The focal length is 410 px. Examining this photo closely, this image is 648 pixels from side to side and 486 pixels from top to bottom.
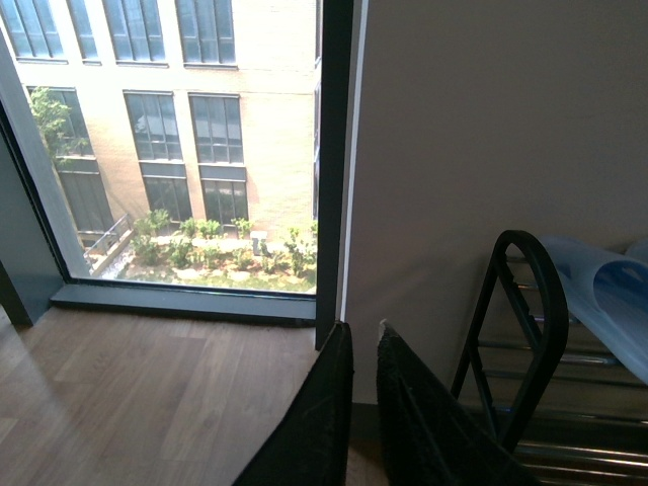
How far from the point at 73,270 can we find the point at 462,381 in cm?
113.5

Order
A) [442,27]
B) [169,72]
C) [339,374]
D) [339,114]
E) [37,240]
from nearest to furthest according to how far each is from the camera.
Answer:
[339,374] → [442,27] → [339,114] → [169,72] → [37,240]

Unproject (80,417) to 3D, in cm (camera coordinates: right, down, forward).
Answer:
(-53.3, 37.3, 87.8)

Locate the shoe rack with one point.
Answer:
[536, 295]

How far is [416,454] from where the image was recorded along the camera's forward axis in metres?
0.07

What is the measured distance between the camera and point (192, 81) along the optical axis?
829 millimetres

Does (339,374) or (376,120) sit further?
(376,120)

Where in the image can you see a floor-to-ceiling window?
(171,153)

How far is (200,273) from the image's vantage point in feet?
3.83

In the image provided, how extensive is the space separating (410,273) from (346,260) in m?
0.10

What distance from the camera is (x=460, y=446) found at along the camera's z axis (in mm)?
61

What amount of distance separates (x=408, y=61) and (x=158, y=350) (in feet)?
3.02

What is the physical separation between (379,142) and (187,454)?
2.332 feet

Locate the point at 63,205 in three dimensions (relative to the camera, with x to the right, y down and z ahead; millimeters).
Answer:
(-715, -118, 1102)

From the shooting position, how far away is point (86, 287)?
1.21 meters

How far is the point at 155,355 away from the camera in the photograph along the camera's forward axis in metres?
1.02

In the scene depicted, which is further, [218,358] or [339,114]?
[218,358]

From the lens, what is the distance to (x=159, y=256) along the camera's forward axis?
1154mm

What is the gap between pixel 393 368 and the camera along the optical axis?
79mm
